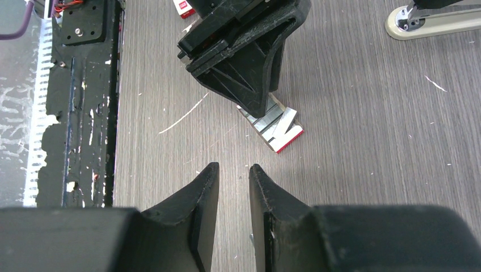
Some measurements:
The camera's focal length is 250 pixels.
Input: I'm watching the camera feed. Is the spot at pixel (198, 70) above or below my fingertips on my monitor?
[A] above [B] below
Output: A
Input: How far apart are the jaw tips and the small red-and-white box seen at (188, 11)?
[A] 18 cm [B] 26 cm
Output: B
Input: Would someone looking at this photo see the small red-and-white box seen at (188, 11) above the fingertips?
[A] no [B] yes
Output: B
